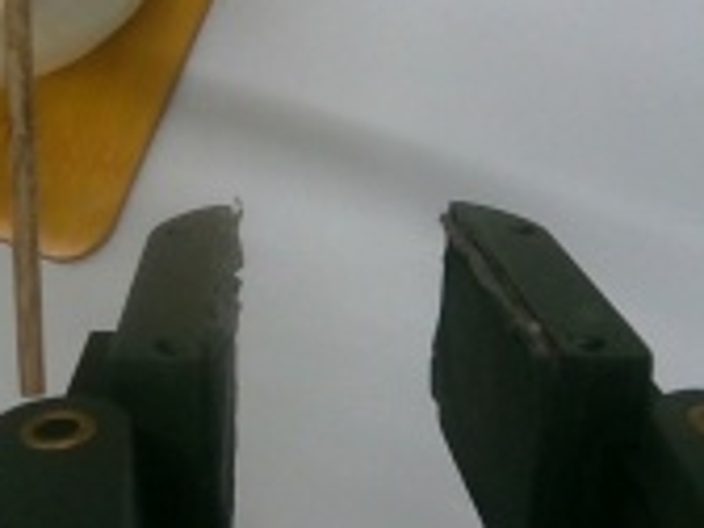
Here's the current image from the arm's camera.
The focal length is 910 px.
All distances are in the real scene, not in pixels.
Going straight from the spot at pixel (647, 425) to the spot at pixel (199, 521) covers 0.037 m.
Going straight from the spot at pixel (412, 484) to the spot at pixel (592, 354) covers 0.142 m.
Going straight from the spot at pixel (186, 303) to the spot at pixel (245, 492) covers 0.141 m.
Of the spot at pixel (647, 425) and the spot at pixel (412, 484), the camera is closer to the spot at pixel (647, 425).
The depth at the spot at pixel (245, 492) is 0.214 m.
Checking the spot at pixel (308, 408) against the spot at pixel (199, 521), the farther from the camera turns out to be the spot at pixel (308, 408).
The distance between the lens and the spot at pixel (186, 303) is 0.082 m.
